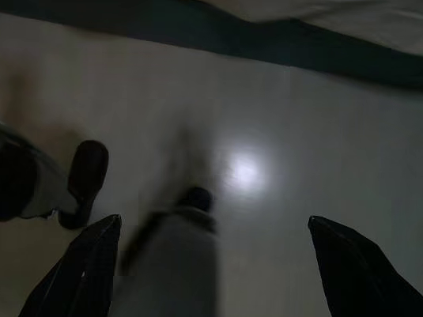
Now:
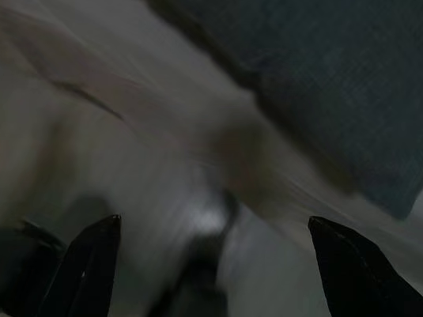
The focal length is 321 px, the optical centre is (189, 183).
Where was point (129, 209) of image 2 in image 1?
[205, 122]
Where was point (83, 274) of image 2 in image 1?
on the gripper
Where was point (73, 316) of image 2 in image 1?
on the gripper
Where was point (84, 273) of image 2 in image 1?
on the gripper
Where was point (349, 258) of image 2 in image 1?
on the gripper
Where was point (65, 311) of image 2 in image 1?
on the gripper
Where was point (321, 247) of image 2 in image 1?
on the gripper
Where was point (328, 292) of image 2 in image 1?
on the gripper
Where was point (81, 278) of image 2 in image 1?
on the gripper
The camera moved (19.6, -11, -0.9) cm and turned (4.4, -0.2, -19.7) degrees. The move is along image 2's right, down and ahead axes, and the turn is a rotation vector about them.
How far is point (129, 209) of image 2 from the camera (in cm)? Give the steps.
Same point in image 1: (205, 122)
Lens distortion: small
Without the rotation = (205, 122) rotated by (-4.4, 0.2, 19.7) degrees = (221, 156)
Disparity in x = 221 - 129 = 92 px
Pixels from centre = 221 - 189 = 32 px
Depth = (focal length * move right - pixels from centre * move ahead) / disparity = (321 * 19.6 - 32 * (-0.9)) / 92 = (6291.6 - (-28.8)) / 92 = 6320.4 / 92 = 68.7 cm
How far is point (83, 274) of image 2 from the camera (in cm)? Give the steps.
Same point in image 1: it moves with the camera, so can't triangulate
Depth by eye ~ 7.6 cm
